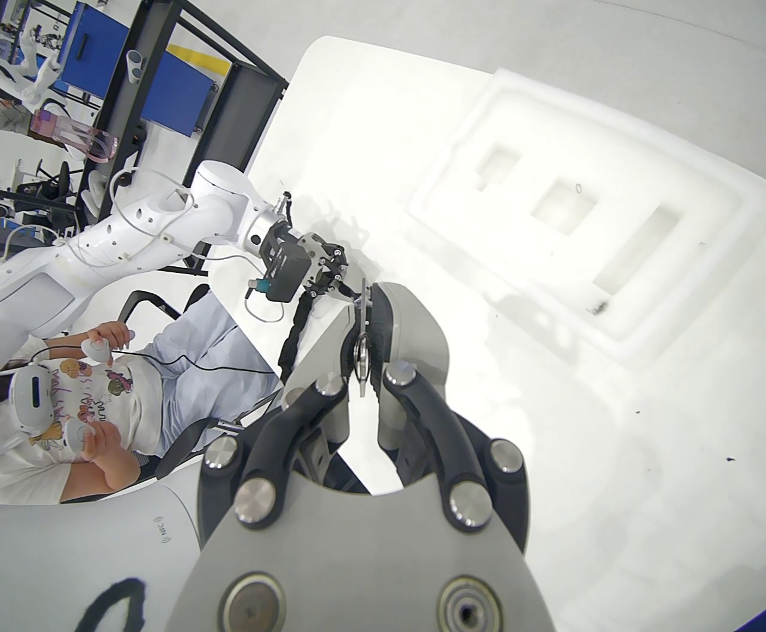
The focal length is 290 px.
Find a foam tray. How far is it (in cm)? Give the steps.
Position in the image: (538, 115)
Opposite edges: (533, 301), (650, 124)
Span in pixels = sqrt((650 - 533)^2 + (301 - 124)^2) = 212 px
True span: about 21.3 cm
Distance from the camera = focal length * true span / span in pixels = 290 * 21.3 / 212 = 29.1 cm
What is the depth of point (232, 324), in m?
0.82
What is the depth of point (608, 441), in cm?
29.9
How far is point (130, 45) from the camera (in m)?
0.81
